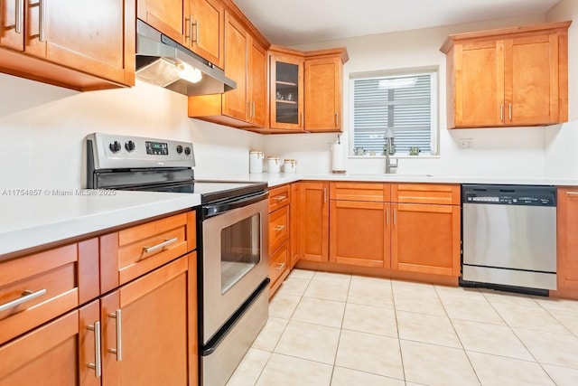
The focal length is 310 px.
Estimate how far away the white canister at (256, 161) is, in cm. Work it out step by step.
Edge pixels: (256, 150), (256, 173)
True size ≈ 24.6 cm
Size in the image = 173 - 150 = 23 px
Distance from the camera = focal length * true size / size in the image = 310 * 24.6 / 23 = 331.6 cm
